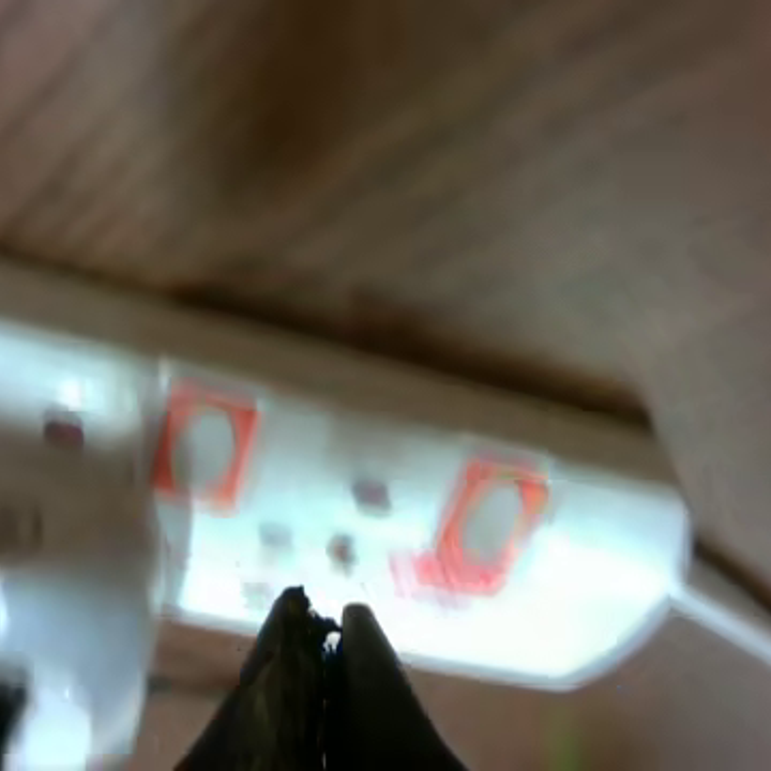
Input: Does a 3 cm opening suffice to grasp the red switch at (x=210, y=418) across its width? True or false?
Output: true
